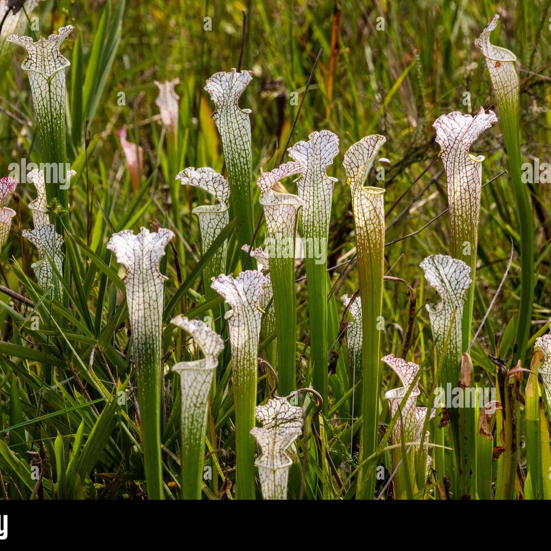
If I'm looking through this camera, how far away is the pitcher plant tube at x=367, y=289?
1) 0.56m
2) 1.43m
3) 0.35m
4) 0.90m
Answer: 2
